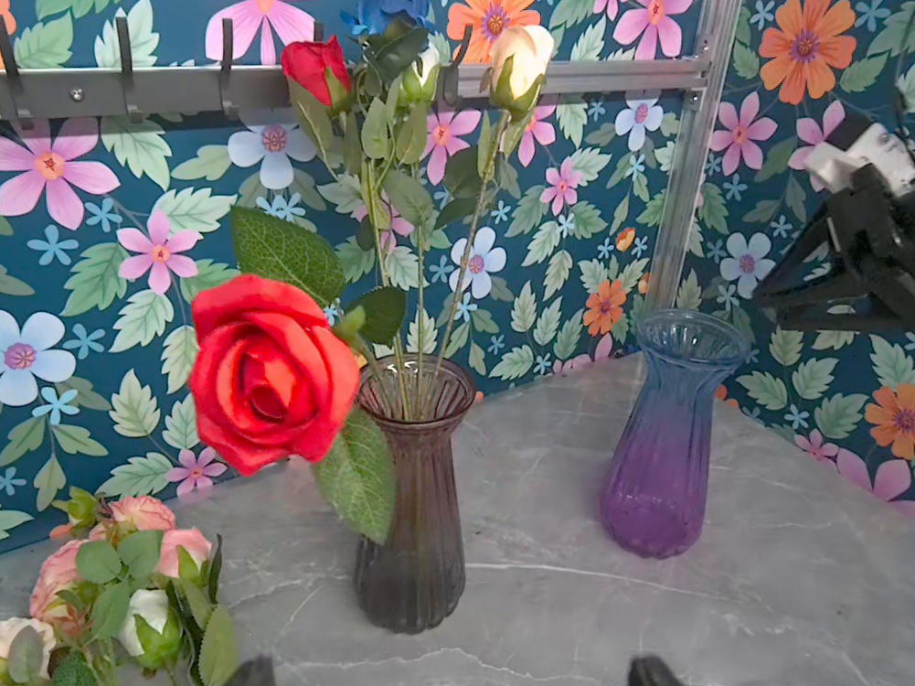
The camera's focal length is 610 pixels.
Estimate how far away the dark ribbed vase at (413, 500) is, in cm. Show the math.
Real span ~ 19.9 cm
Edge pixels: (411, 632), (416, 399)
Apparent span = sqrt((416 - 411)**2 + (632 - 399)**2) = 233 px
Depth = focal length * real span / apparent span = 610 * 19.9 / 233 = 52.1 cm
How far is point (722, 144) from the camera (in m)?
0.88
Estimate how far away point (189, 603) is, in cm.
49.8
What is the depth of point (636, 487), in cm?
62.1
